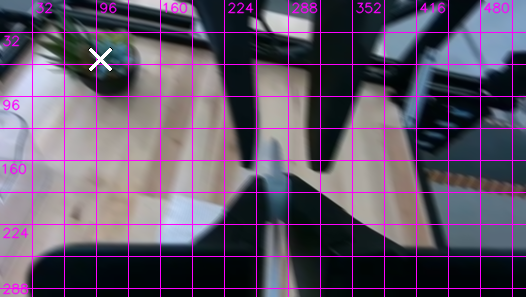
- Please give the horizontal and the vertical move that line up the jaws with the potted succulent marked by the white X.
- 8.6 inches left, 0.8 inches up
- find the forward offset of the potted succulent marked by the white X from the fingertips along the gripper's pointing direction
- 13.0 inches
